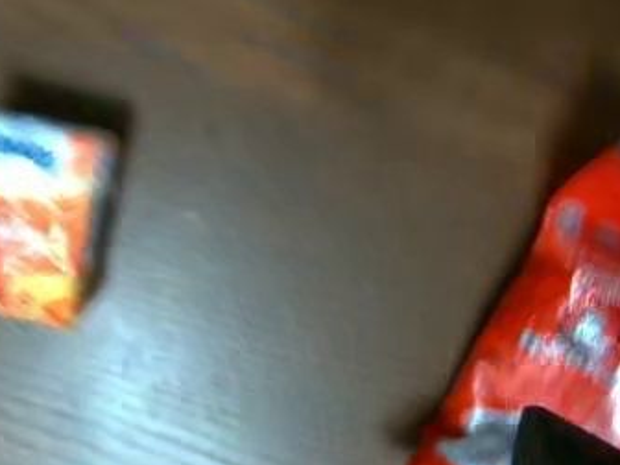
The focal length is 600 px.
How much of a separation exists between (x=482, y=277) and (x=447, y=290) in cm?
1.4

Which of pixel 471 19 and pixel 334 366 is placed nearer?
pixel 471 19

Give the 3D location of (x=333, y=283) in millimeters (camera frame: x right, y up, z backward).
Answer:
(8, -20, -238)

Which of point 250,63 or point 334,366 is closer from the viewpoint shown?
point 250,63

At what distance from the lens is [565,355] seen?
0.213 meters

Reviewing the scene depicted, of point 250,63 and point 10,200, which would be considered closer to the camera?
point 10,200

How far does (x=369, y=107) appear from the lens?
0.736 ft

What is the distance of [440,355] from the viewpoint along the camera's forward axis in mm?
245

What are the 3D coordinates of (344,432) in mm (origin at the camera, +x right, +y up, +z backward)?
(14, -84, -251)

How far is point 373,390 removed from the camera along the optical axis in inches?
9.74

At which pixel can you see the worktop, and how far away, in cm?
[277, 238], 23.3 cm

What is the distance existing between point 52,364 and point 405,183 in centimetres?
16.2

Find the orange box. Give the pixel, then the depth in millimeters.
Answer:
(24,214), 198 millimeters

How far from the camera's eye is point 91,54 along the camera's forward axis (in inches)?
8.50

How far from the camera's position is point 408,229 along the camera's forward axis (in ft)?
0.768

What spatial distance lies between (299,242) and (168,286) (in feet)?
0.182

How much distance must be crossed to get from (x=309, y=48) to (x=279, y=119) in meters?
0.027

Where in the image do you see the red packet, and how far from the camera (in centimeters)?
[600,347], 21.0 centimeters

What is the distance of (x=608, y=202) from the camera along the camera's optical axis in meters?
0.206

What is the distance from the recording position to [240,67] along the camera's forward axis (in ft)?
0.720
